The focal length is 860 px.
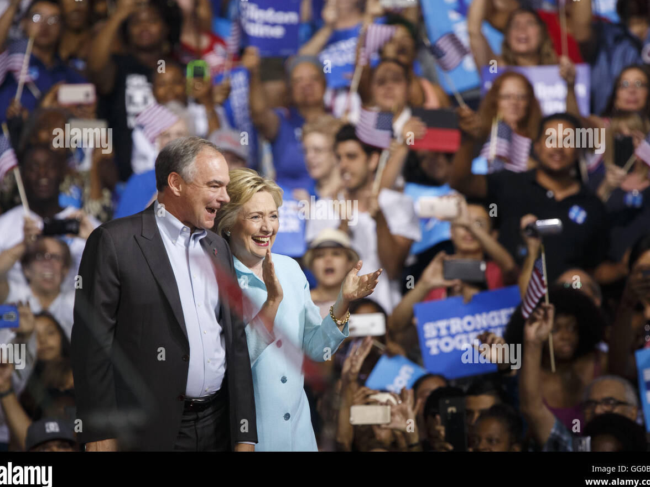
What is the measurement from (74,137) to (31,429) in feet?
5.28

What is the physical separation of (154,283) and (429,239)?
2.57 metres

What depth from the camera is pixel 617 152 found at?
5091 mm

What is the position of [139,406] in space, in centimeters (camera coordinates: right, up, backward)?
(-56, -49, -260)

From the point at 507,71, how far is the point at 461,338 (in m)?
1.62

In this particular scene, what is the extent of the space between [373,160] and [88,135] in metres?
1.62

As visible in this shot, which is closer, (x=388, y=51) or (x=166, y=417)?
(x=166, y=417)

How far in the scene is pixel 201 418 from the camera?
265 centimetres

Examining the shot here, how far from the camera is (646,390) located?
4.79 meters

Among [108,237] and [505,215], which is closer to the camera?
[108,237]

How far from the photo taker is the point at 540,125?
5064mm

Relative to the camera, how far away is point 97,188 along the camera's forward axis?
4873 mm

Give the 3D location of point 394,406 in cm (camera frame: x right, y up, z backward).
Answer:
(37, -86, -458)

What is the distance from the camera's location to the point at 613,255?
4.95 meters

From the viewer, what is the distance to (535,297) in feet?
15.6

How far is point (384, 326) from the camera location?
4.74 metres

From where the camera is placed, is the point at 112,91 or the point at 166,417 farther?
the point at 112,91

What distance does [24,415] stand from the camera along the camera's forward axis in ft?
14.8

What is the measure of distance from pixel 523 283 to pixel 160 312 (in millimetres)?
2753

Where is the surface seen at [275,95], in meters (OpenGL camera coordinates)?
(-0.29, 0.87, -5.04)

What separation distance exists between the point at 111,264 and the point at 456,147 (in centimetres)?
289
